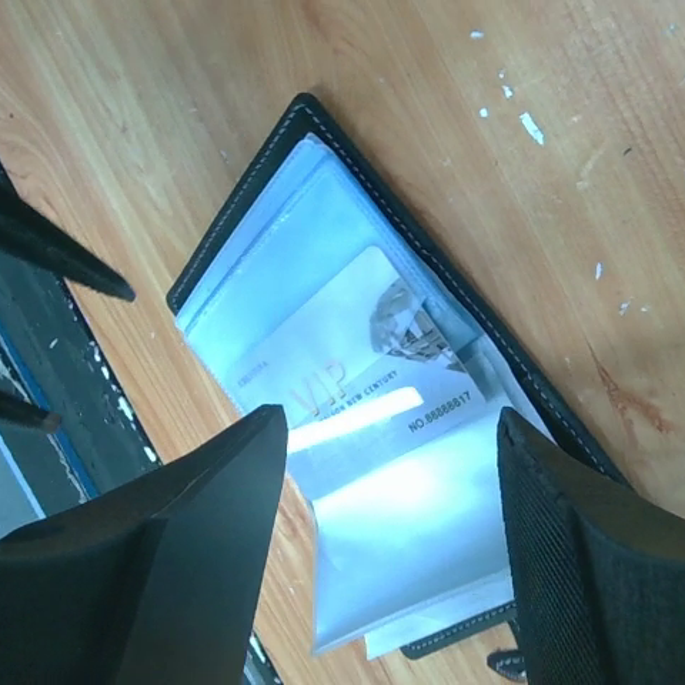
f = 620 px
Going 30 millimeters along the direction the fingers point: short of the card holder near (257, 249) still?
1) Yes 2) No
1
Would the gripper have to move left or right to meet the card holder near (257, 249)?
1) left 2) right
1
